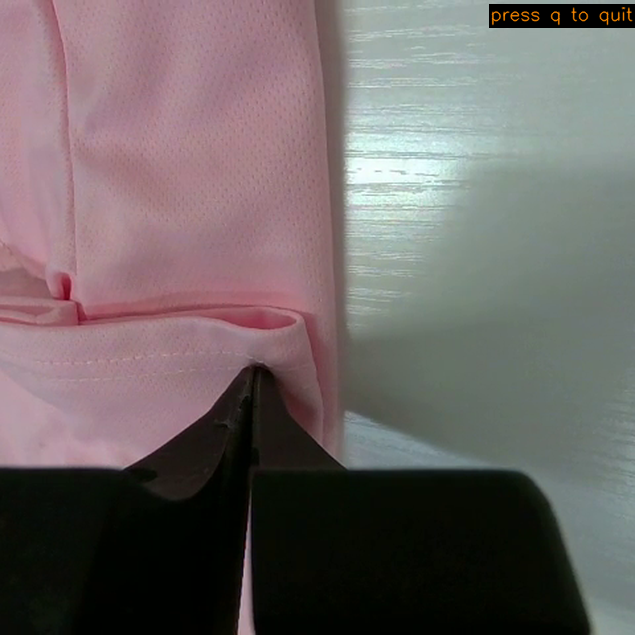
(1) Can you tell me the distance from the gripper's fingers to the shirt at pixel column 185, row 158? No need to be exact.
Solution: 6 cm
